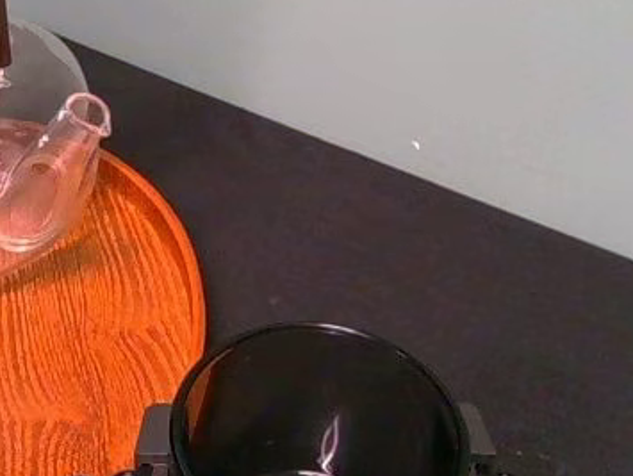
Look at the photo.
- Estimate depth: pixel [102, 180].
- about 13.4 inches
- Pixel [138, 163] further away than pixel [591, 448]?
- yep
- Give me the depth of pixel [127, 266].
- about 11.5 inches
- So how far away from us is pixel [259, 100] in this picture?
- about 17.3 inches
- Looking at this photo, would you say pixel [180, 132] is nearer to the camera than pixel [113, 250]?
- nope
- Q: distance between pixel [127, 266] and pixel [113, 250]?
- about 0.5 inches
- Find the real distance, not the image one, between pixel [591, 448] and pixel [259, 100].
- about 11.1 inches
